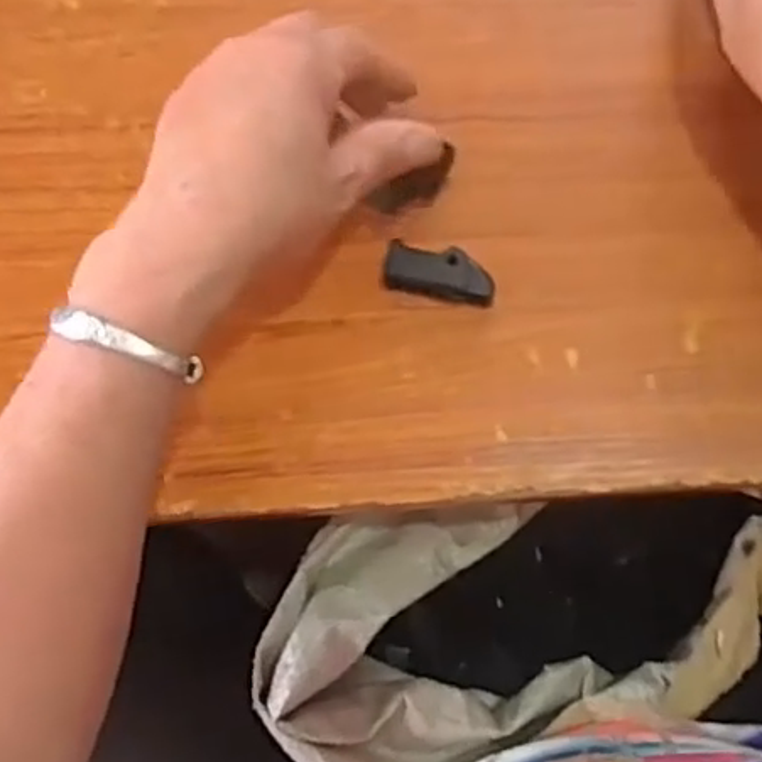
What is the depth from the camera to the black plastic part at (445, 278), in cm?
44.0
